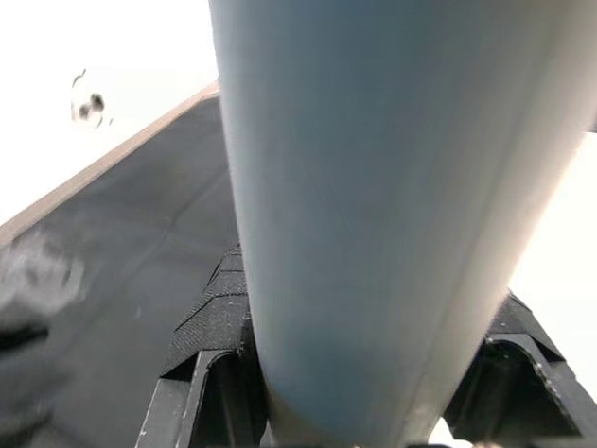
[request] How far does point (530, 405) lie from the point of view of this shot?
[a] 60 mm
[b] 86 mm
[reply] a
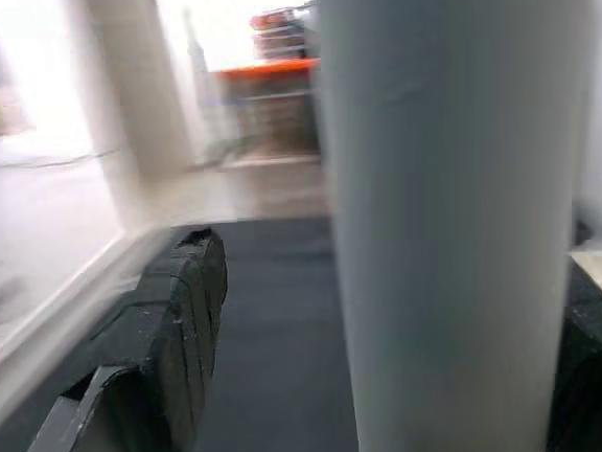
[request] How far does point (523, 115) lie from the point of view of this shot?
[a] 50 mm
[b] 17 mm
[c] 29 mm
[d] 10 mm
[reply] a
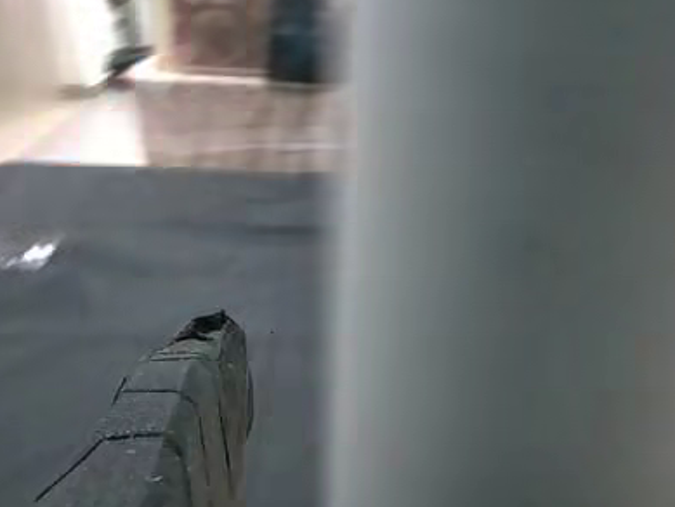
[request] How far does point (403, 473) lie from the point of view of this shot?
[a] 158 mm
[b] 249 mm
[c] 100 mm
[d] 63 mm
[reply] d
